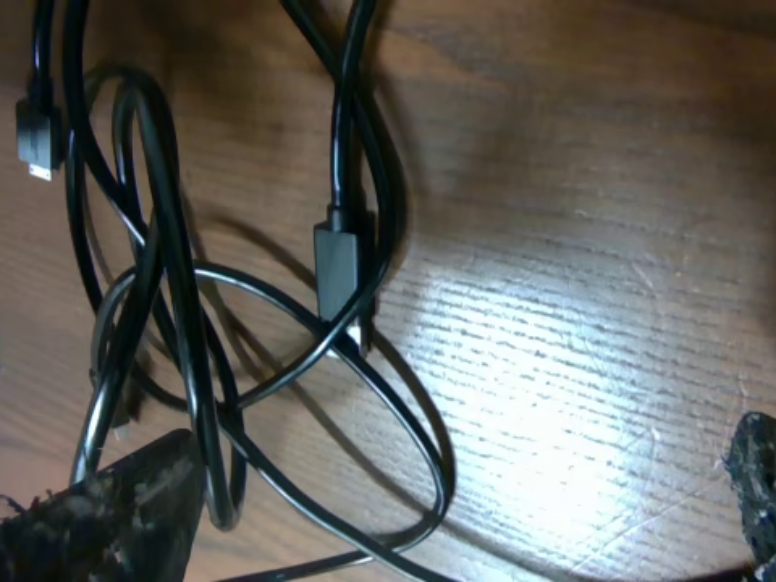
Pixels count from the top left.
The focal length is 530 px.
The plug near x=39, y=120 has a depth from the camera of 158 millimeters.
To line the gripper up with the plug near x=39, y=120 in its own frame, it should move 127 millimeters left and 52 millimeters up.
